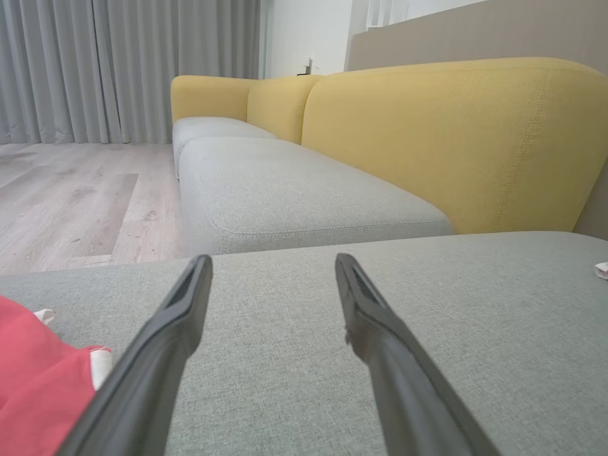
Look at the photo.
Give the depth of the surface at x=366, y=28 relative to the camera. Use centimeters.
Roughly 169.2 centimeters.
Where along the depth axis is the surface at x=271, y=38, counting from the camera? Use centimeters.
Close to 287.9 centimeters.
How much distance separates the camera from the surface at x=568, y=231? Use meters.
The camera is 0.782 meters from the surface at x=568, y=231.
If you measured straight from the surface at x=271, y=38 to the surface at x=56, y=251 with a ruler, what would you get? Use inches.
About 105.7 inches.
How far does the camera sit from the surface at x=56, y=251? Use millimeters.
Roughly 998 millimeters.
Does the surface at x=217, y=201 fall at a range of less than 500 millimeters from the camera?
nope
